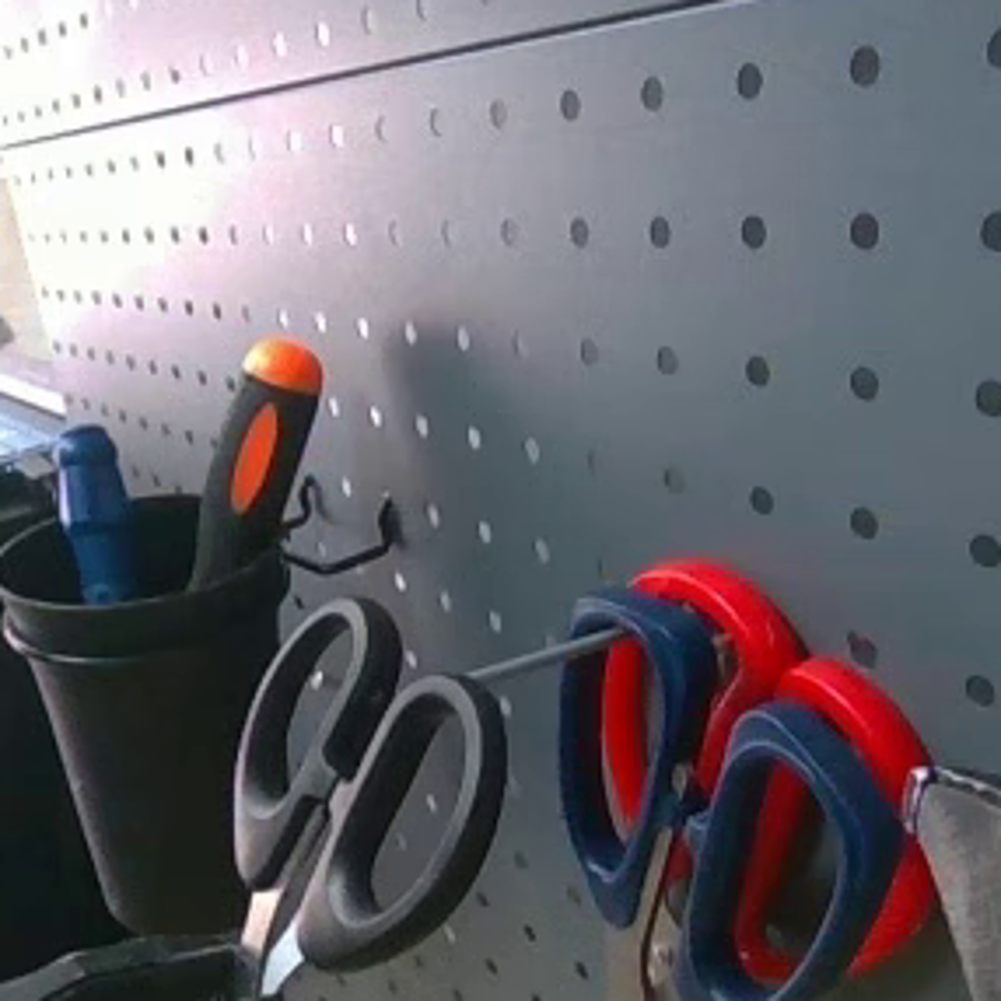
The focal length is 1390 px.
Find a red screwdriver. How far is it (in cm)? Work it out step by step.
Location: (274, 411)
Endpoints: (222, 577), (290, 345)
Span in pixels = sqrt((290 - 222)^2 + (577 - 345)^2) = 242 px
Real span ≈ 7.0 cm
Distance = focal length * real span / span in pixels = 1390 * 7.0 / 242 = 40.2 cm
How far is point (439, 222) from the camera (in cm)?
33.1
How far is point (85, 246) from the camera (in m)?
0.585
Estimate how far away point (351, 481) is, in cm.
41.4
